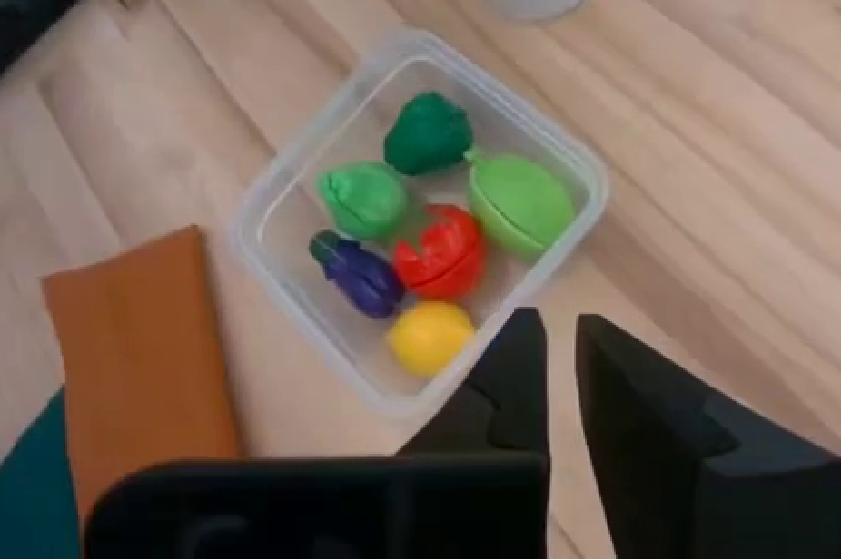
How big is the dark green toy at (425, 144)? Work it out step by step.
Actual span ~ 5.0 cm
Endpoints: (407, 174), (451, 103)
Span in the image = sqrt((451 - 407)**2 + (174 - 103)**2) = 84 px
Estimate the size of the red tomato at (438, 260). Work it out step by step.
Actual span ~ 5.2 cm
Endpoints: (438, 205), (438, 298)
Span in the image = 298 - 205 = 93 px
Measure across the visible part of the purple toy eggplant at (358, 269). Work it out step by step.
Actual span ~ 2.8 cm
Endpoints: (340, 288), (373, 255)
Span in the image = sqrt((373 - 340)**2 + (288 - 255)**2) = 47 px
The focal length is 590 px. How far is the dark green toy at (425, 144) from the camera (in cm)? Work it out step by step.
Distance from the camera = focal length * actual span / span in the image = 590 * 5.0 / 84 = 35.1 cm
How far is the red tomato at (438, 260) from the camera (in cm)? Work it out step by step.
Distance from the camera = focal length * actual span / span in the image = 590 * 5.2 / 93 = 33.0 cm
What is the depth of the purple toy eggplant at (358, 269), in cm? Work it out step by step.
Distance from the camera = focal length * actual span / span in the image = 590 * 2.8 / 47 = 35.1 cm
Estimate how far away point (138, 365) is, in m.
0.390
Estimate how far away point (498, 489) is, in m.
0.036
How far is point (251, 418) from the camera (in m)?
0.380
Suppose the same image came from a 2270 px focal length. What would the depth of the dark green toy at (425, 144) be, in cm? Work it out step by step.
Distance from the camera = focal length * actual span / span in the image = 2270 * 5.0 / 84 = 135.1 cm
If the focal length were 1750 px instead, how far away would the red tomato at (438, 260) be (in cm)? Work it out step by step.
Distance from the camera = focal length * actual span / span in the image = 1750 * 5.2 / 93 = 97.8 cm
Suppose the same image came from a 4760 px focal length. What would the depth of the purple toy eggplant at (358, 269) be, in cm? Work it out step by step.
Distance from the camera = focal length * actual span / span in the image = 4760 * 2.8 / 47 = 283.6 cm
